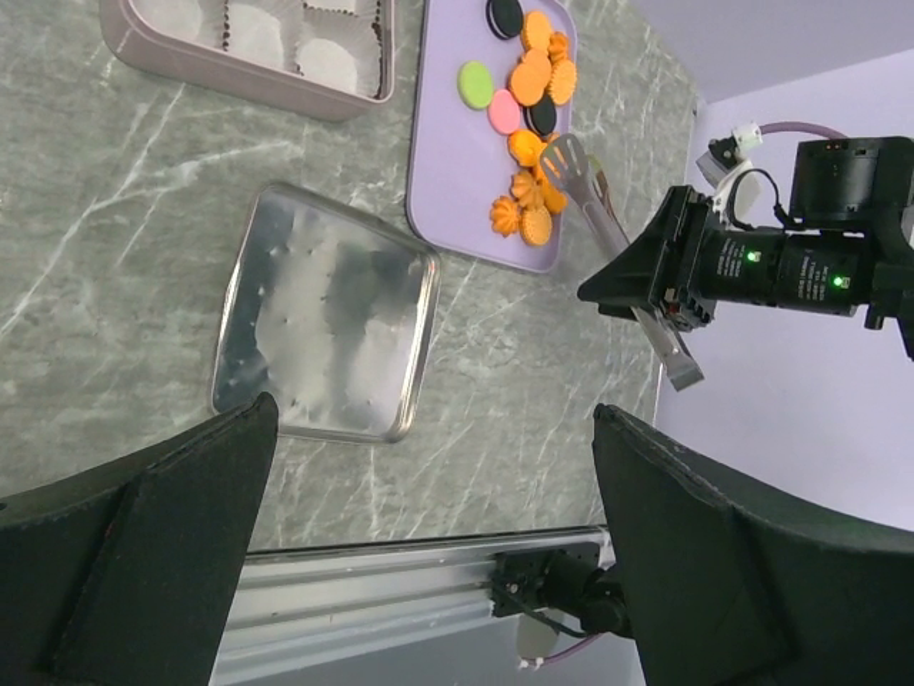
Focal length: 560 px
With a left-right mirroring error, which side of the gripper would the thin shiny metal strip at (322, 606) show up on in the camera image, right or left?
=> Right
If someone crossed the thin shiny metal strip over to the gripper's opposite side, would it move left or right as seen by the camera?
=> Right
